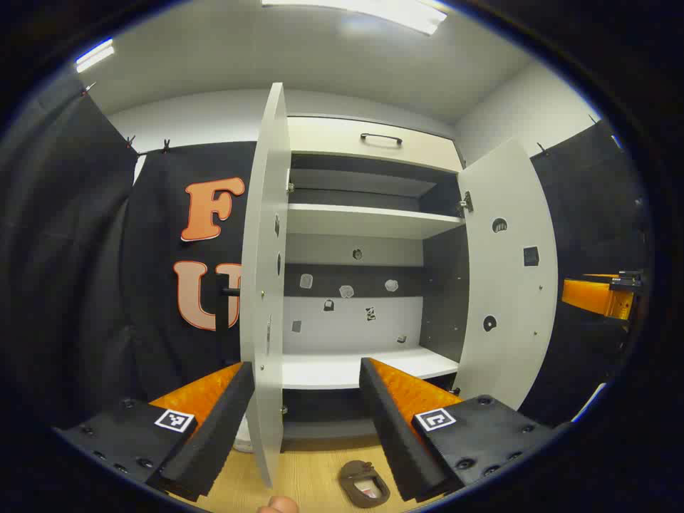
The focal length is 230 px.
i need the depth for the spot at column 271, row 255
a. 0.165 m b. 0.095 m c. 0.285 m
c. 0.285 m
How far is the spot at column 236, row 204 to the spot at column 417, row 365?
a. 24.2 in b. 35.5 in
b. 35.5 in
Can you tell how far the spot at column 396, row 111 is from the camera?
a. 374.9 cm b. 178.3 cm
b. 178.3 cm
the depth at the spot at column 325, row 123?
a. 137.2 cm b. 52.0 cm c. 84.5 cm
b. 52.0 cm
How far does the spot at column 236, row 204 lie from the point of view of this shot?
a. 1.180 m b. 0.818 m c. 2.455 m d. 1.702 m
b. 0.818 m
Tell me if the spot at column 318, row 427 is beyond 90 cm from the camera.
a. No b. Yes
a. No
